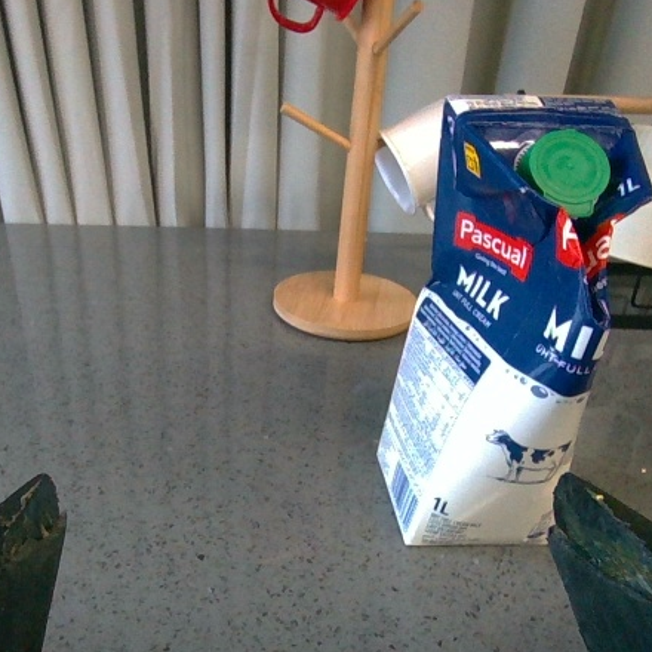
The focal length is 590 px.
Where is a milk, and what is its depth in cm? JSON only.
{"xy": [509, 328], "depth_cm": 23.3}
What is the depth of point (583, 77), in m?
0.639
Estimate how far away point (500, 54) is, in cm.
63.7
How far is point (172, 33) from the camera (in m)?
0.605
